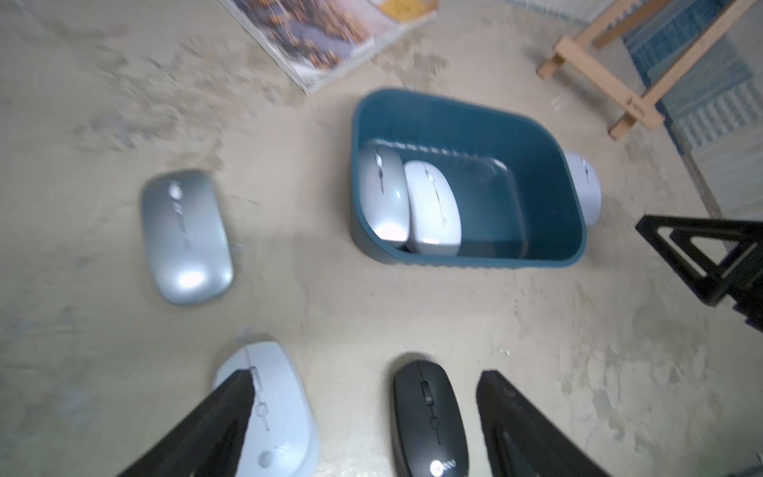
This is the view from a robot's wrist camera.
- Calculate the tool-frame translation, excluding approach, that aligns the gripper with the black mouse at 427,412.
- The gripper should go 4.6 centimeters right and 12.9 centimeters down.
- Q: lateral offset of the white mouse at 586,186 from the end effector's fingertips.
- Around 28.3 centimeters right.
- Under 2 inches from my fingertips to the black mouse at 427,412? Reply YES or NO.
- NO
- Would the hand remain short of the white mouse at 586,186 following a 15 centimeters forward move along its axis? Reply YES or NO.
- YES
